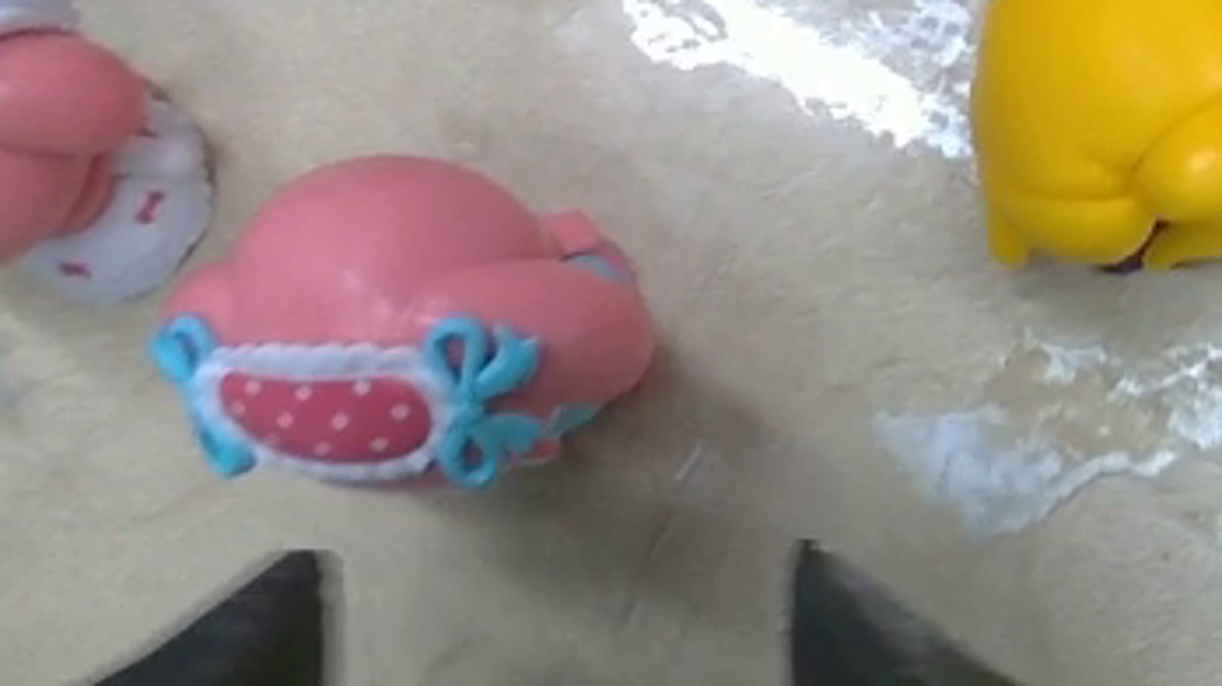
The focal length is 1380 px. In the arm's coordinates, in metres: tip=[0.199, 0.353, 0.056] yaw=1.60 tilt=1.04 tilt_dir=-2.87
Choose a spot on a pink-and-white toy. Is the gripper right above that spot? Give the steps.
Pink-and-white toy: at (404, 327)
Spot straight below the gripper: (668, 582)
Gap right in the image ≈ -0.010 m
Gap up in the image ≈ 0.026 m
Image right, in the arm's axes = (cos(yaw), sin(yaw)) = (cos(1.60), sin(1.60)) = (-0.029, 1.000)
Image up, in the arm's axes = (-sin(yaw), cos(yaw)) = (-1.000, -0.029)
Move = gap right * image right + gap up * image up = -0.010 * (-0.029, 1.000) + 0.026 * (-1.000, -0.029) = (-0.026, -0.011) m
Target = tip + move = (0.199, 0.353) + (-0.026, -0.011) = (0.173, 0.342) m
Length of the move = sqrt((-0.026)^2 + (-0.011)^2) = 0.028 m
Lined up (within 0.02 m)? 0.028 >= 0.02, so no
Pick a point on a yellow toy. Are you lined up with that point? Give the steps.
Yellow toy: at (1181, 47)
Spot straight below the gripper: (668, 582)
Gap right in the image ≈ 0.064 m
Gap up in the image ≈ 0.045 m
Image right, in the arm's axes = (cos(yaw), sin(yaw)) = (cos(1.60), sin(1.60)) = (-0.029, 1.000)
Image up, in the arm's axes = (-sin(yaw), cos(yaw)) = (-1.000, -0.029)
Move = gap right * image right + gap up * image up = 0.064 * (-0.029, 1.000) + 0.045 * (-1.000, -0.029) = (-0.047, 0.063) m
Target = tip + move = (0.199, 0.353) + (-0.047, 0.063) = (0.152, 0.416) m
Length of the move = sqrt((-0.047)^2 + 0.063^2) = 0.079 m
Lined up (within 0.02 m)? 0.079 >= 0.02, so no
